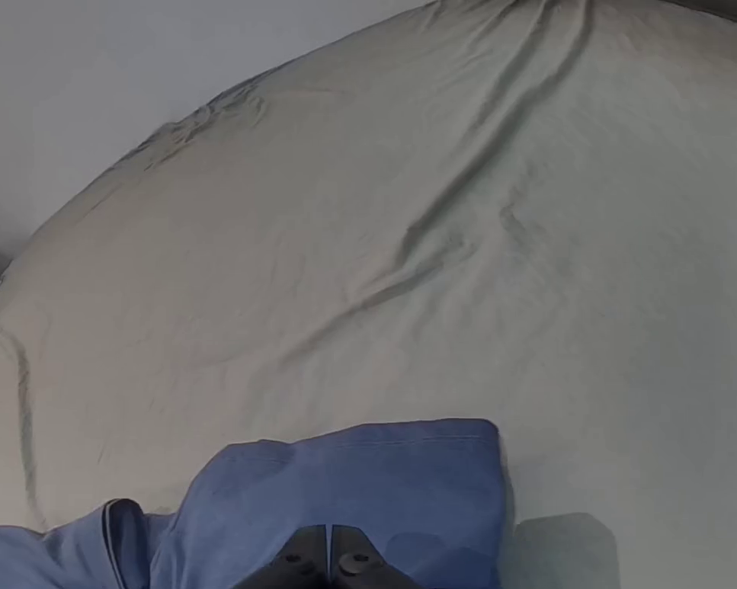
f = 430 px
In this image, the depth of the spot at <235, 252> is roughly 19 inches.
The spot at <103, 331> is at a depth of 19 inches.
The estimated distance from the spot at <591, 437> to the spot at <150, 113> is 59 inches.
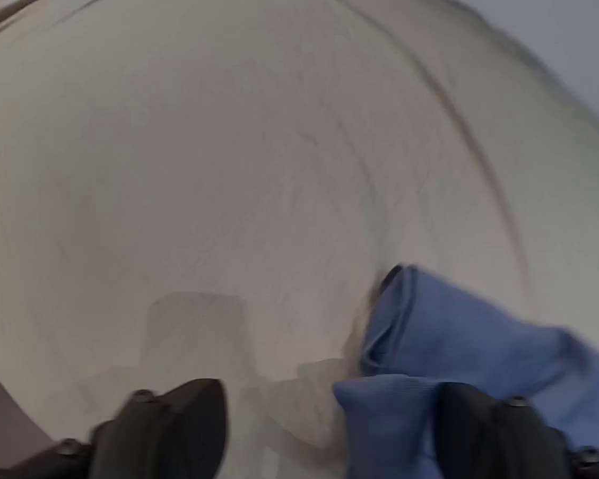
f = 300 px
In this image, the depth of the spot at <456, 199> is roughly 9 inches.
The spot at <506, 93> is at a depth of 16 inches.
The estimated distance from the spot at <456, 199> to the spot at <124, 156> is 10 inches.
